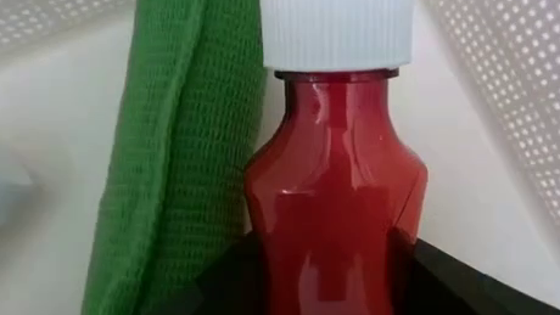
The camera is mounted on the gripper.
tool-frame planar TCP move to the green knitted block @ <179, 146> (m; use signs: + is right and down) ... (-0.04, -0.03)
the white ribbed cap @ <336, 18> observed depth (m) ... 0.07
